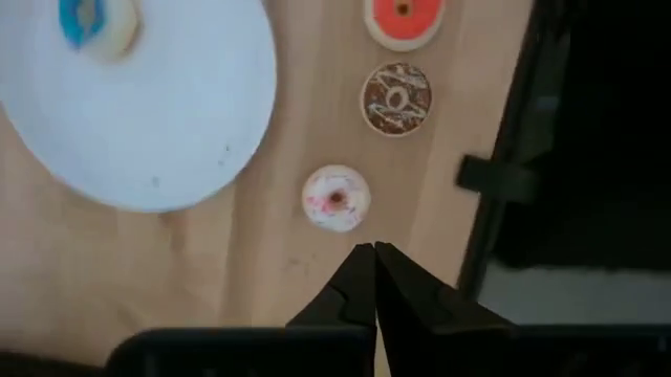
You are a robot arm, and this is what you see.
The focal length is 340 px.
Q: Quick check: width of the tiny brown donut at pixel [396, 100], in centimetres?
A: 4.7 centimetres.
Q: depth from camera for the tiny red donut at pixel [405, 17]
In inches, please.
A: 8.4 inches.
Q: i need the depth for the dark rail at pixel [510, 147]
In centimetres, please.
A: 24.8 centimetres.
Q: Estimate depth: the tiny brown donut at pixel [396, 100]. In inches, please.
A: 9.1 inches.
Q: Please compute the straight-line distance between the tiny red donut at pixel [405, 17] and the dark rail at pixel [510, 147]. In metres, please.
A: 0.119 metres.
